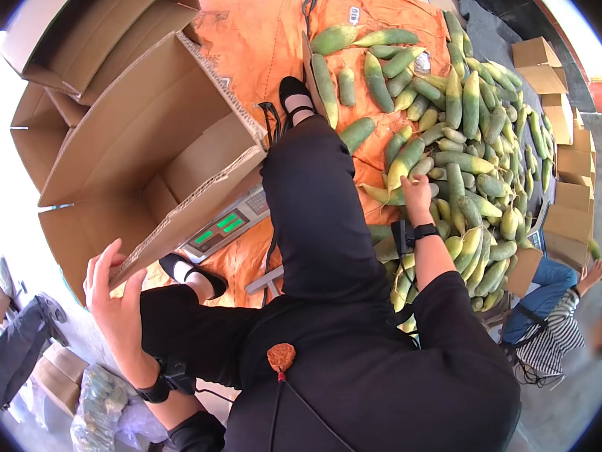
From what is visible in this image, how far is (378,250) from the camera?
0.656 m

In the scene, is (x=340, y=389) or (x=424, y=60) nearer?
(x=340, y=389)

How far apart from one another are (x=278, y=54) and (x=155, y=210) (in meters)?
0.577

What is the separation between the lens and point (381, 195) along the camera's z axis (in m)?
0.632

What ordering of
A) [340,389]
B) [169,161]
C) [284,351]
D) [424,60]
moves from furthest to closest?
1. [424,60]
2. [169,161]
3. [284,351]
4. [340,389]

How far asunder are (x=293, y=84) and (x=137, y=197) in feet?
1.777

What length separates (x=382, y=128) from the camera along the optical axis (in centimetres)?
65.6

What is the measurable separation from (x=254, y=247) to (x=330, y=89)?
0.513 meters

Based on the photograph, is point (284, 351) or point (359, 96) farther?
point (359, 96)

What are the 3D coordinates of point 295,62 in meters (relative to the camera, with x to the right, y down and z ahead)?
(-0.015, -0.482, 0.561)

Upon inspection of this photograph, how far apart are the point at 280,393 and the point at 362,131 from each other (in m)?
0.628

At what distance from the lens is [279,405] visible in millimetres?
180

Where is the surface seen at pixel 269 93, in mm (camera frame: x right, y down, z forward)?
(-91, -384, 592)

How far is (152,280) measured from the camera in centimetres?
68.3

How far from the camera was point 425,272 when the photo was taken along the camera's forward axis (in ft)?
1.206

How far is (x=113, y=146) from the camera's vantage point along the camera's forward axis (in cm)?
27.0

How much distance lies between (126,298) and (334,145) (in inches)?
11.85

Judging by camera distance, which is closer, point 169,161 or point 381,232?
point 169,161

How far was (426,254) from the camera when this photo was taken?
37.9 centimetres

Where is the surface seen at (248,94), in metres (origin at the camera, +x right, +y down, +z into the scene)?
(-0.151, -0.384, 0.586)

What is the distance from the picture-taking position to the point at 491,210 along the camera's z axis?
23.14 inches

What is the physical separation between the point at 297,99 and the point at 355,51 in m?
0.310

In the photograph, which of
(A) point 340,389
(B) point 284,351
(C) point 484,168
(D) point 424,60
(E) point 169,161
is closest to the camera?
(A) point 340,389
